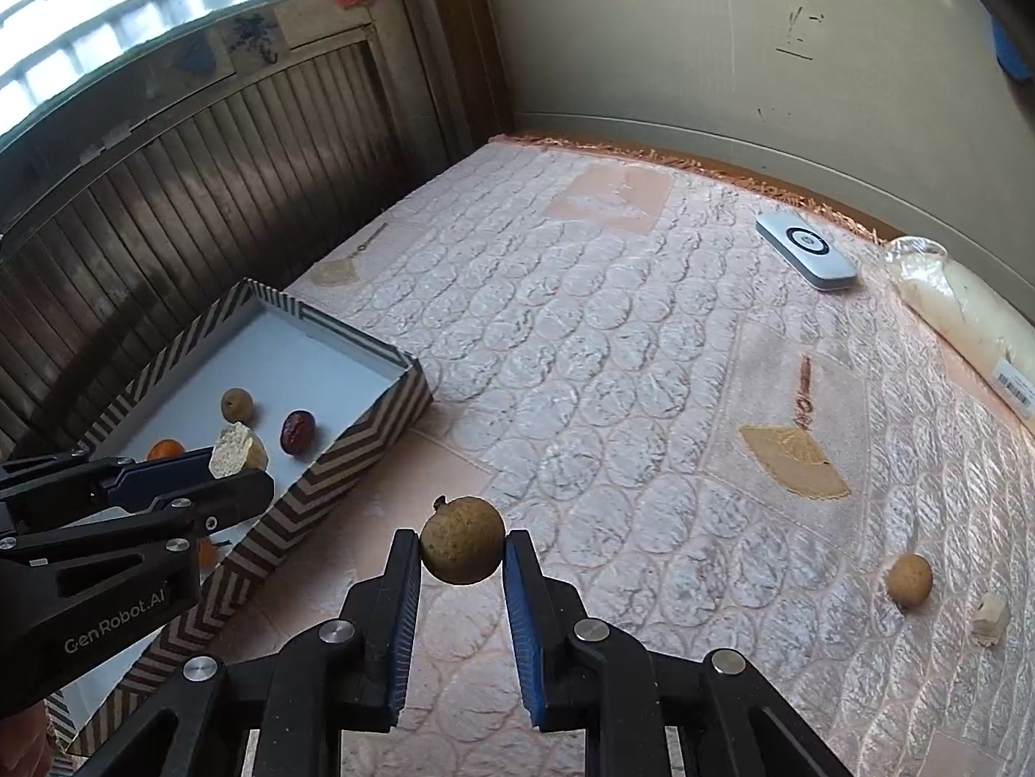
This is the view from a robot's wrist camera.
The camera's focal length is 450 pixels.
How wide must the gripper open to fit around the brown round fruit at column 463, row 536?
2.2 centimetres
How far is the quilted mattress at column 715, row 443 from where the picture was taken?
21.1 centimetres
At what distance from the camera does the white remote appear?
25.6 centimetres
